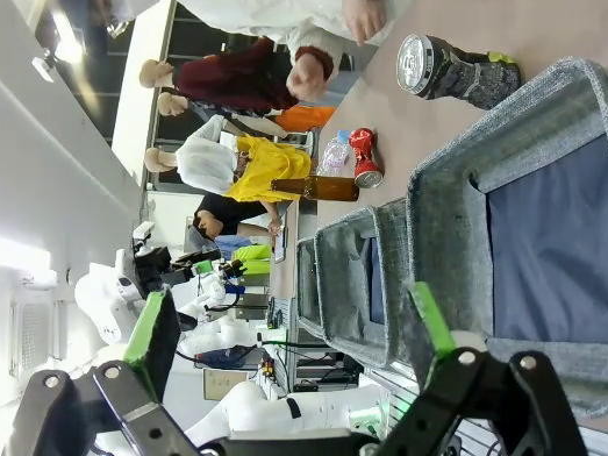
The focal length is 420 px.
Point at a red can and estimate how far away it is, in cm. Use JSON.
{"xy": [367, 176], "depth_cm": 78.3}
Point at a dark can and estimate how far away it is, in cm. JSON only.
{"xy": [433, 69], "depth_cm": 35.2}
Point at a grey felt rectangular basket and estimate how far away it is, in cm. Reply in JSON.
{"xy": [580, 101], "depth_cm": 25.9}
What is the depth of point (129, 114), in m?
5.425
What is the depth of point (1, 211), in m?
2.269
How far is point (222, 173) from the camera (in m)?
2.814
